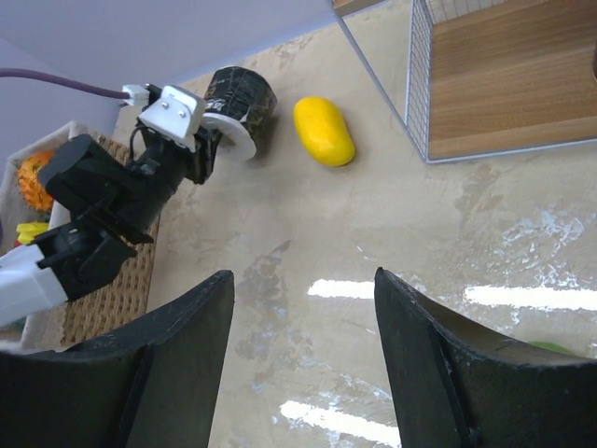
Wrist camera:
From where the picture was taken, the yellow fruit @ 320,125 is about forty-seven centimetres away.
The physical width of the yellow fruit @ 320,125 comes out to six centimetres.
